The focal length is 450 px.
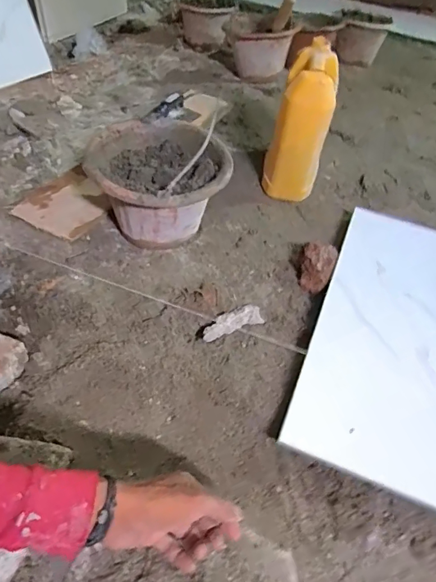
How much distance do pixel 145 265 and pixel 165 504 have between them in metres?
0.498

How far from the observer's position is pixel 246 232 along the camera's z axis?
3.000 ft

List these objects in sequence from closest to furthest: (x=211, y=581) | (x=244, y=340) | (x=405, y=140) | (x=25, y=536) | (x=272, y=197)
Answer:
(x=25, y=536) < (x=211, y=581) < (x=244, y=340) < (x=272, y=197) < (x=405, y=140)

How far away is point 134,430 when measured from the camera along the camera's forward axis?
0.586 m

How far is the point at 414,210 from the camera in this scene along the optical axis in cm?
106.2

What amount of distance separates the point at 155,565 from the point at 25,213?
64.7cm

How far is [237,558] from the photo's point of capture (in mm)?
466

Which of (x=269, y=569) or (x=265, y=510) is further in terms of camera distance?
(x=265, y=510)

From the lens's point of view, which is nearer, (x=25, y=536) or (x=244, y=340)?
(x=25, y=536)

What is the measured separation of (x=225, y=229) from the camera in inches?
35.75

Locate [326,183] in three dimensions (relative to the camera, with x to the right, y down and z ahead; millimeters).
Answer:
(265, -262, 1092)

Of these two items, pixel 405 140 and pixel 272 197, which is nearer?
pixel 272 197

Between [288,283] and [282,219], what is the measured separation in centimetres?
21.5

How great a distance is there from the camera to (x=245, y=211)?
956 millimetres

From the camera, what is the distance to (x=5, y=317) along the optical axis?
70.4cm

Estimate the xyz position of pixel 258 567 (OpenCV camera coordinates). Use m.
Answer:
(0.042, 0.287, 0.465)

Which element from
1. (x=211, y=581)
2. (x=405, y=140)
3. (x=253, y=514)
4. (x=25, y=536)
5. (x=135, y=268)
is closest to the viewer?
(x=25, y=536)

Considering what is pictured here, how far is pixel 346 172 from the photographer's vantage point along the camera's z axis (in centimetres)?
115.2

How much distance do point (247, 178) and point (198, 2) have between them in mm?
1094

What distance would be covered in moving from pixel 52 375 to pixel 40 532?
0.290 m

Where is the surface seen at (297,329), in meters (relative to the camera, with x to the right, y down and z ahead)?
(0.128, 0.062, 0.716)

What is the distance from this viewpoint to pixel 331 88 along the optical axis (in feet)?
2.796

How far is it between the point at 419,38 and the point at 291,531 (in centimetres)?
226.7
